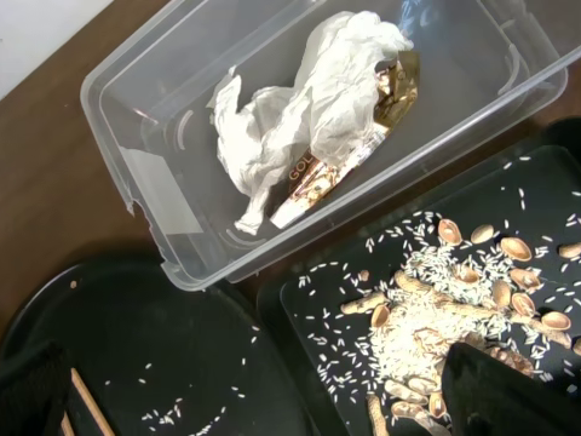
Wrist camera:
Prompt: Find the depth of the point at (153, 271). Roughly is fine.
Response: Roughly 37 centimeters.

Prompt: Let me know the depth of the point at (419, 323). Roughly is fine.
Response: Roughly 32 centimeters.

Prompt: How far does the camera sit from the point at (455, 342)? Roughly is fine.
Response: Roughly 31 centimeters.

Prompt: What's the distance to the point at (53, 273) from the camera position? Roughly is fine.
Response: Roughly 41 centimeters.

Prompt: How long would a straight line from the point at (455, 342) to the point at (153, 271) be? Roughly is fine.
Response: Roughly 27 centimeters.

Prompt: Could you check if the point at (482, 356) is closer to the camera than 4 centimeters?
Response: No.

